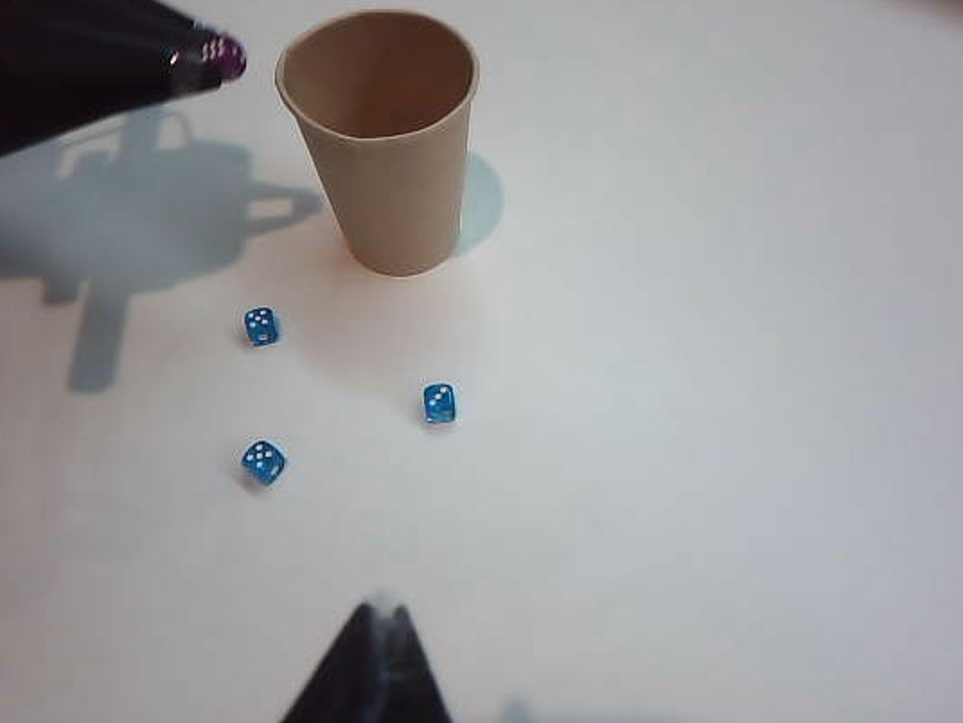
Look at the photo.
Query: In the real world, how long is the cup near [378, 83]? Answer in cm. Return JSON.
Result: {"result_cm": 10.4}
